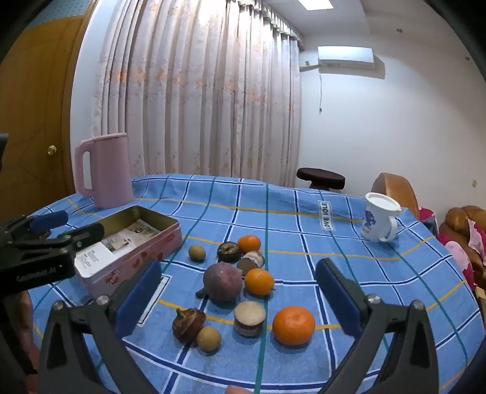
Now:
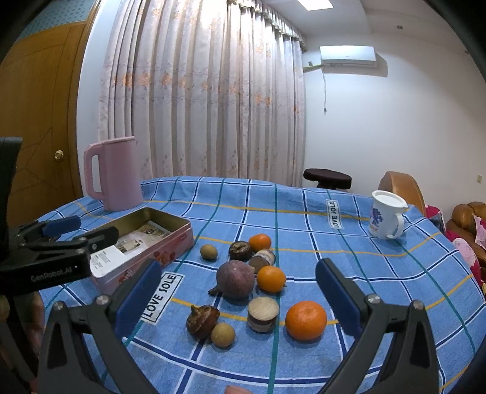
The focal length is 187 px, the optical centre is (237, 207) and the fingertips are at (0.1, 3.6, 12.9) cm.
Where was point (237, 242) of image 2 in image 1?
[226, 243]
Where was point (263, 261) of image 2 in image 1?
[252, 264]
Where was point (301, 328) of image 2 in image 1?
[288, 333]
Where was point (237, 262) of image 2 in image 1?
[224, 265]
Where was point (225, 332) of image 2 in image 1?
[210, 336]
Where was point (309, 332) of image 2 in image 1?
[296, 337]
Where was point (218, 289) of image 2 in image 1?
[204, 291]
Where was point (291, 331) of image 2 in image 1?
[278, 336]
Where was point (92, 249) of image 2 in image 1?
[76, 247]
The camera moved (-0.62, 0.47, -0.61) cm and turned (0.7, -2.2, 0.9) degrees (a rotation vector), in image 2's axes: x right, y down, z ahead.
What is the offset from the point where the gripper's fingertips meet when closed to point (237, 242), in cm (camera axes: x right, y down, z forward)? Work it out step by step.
Match in image 1: (226, 243)
Lens distortion: small
Without the rotation = (226, 243) rotated by (-0.7, 2.2, -0.9) degrees = (234, 245)
Disparity in x = 234 - 237 = -3 px, too small to triangulate
Depth: about 31.5 cm
Right of the camera = (x - centre x) * depth / focal length = (237 - 237) * 31.5 / 187 = 0.0 cm
Down from the camera = (y - centre y) * depth / focal length = (242 - 207) * 31.5 / 187 = 5.9 cm
Offset = (right, down, depth) - fingertips = (0.0, 5.9, 31.5) - (0.1, 3.6, 12.9) = (-0.1, 2.3, 18.6) cm
Would closing now pinch that exact spot? no
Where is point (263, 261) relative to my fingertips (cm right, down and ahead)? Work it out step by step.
Match in image 1: (252, 264)
Lens distortion: small
Without the rotation = (252, 264) rotated by (-0.7, 2.2, -0.9) degrees = (260, 266)
Disparity in y = 266 - 261 = 5 px, too small to triangulate
Depth: about 25.3 cm
Right of the camera: about 3.7 cm
Down from the camera: about 7.6 cm
Offset = (right, down, depth) - fingertips = (3.7, 7.6, 25.3) - (0.1, 3.6, 12.9) = (3.6, 4.0, 12.4) cm
Would closing now pinch that exact spot? no
